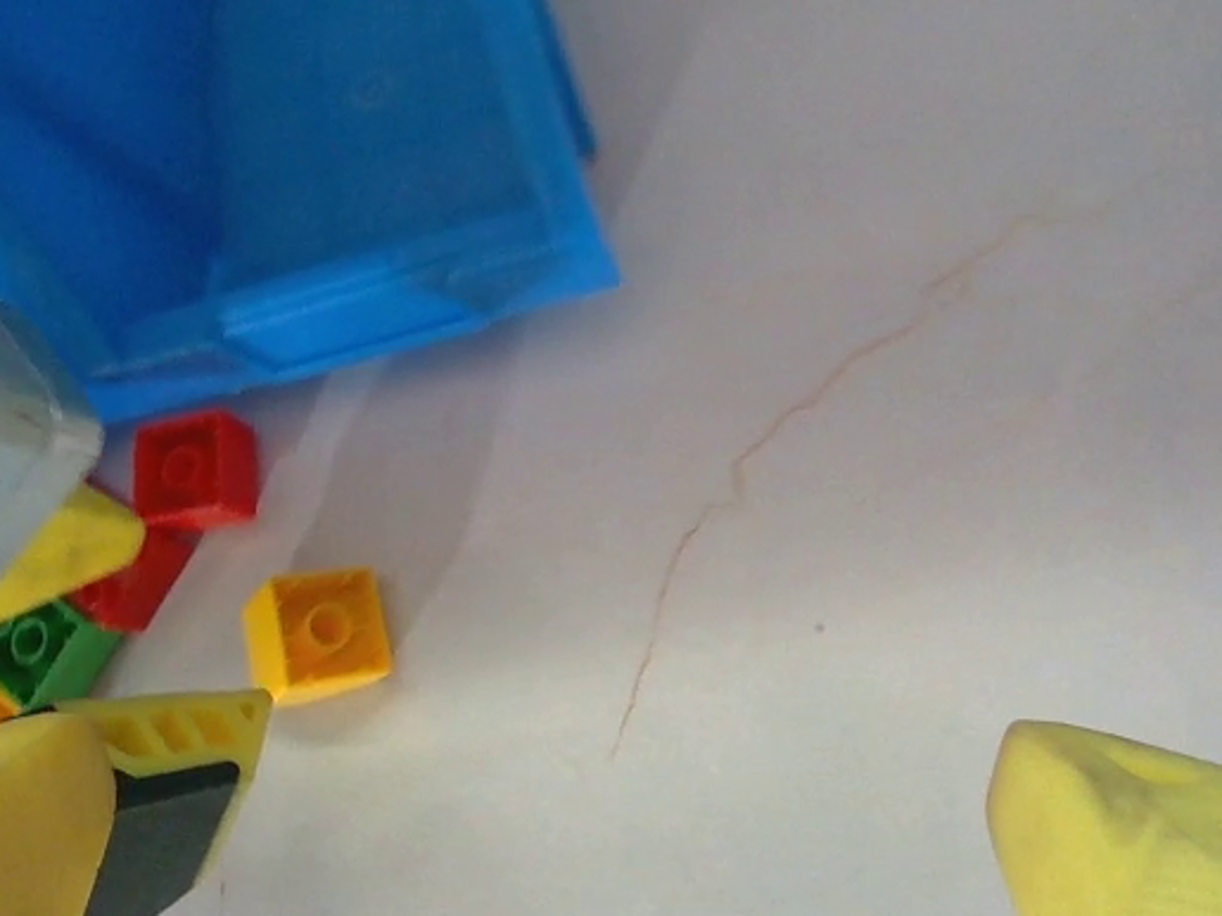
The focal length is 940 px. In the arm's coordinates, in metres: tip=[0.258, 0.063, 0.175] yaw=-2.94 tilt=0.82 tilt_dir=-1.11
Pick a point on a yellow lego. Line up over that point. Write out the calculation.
Yellow lego: at (319, 634)
Where the gripper would land: (713, 748)
Offset right in the image ≈ -0.105 m
Offset up in the image ≈ 0.030 m
Image right, in the arm's axes = (cos(yaw), sin(yaw)) = (cos(-2.94), sin(-2.94)) = (-0.980, -0.200)
Image up, in the arm's axes = (-sin(yaw), cos(yaw)) = (0.200, -0.980)
Move = offset right · image right + offset up · image up = -0.105 · (-0.980, -0.200) + 0.030 · (0.200, -0.980) = (0.109, -0.008) m
New position = tip + move = (0.258, 0.063) + (0.109, -0.008) = (0.367, 0.055) m
Distance to move = √(0.109² + (-0.008)²) = 0.109 m
Lined up already (within 0.02 m)? 0.109 ≥ 0.02, so no
